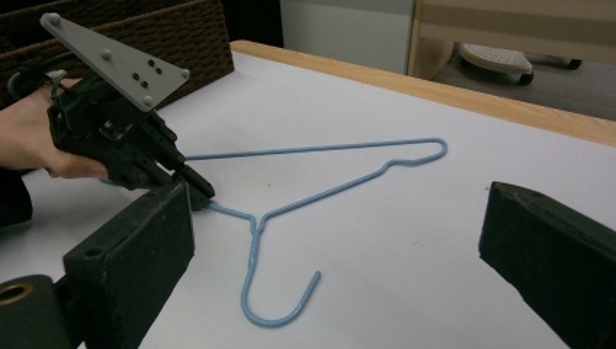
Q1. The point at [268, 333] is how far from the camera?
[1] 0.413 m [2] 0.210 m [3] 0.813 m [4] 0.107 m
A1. 2

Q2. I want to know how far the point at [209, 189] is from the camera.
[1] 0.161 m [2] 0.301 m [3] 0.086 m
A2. 2

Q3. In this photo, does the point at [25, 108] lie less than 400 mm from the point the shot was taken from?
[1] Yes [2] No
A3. 1

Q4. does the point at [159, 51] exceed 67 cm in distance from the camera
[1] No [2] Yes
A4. 1

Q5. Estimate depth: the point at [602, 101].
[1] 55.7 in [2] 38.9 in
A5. 1

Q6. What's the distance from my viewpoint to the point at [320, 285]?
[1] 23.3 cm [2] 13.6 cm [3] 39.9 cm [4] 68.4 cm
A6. 1

